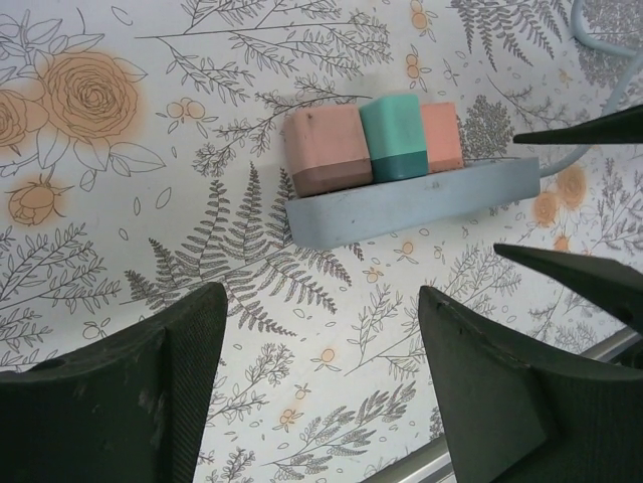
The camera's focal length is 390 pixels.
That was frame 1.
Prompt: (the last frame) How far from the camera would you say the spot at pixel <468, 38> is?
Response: roughly 0.291 metres

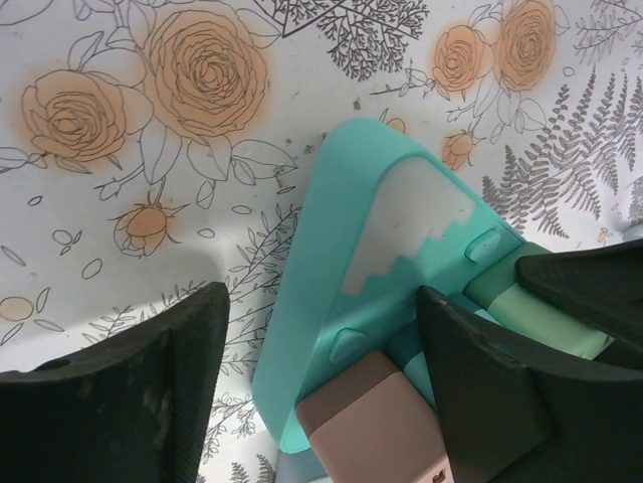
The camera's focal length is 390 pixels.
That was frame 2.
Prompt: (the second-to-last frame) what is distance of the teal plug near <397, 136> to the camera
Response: roughly 0.212 metres

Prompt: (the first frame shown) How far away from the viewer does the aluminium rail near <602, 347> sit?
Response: roughly 0.365 metres

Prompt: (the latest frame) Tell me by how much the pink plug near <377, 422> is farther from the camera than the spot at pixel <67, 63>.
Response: roughly 0.021 metres

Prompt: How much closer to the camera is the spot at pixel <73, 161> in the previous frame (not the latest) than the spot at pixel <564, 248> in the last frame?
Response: 0.070 metres

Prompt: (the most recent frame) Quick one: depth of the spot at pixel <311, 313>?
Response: roughly 0.131 metres

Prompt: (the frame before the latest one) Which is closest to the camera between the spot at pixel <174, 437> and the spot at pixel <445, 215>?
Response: the spot at pixel <174, 437>

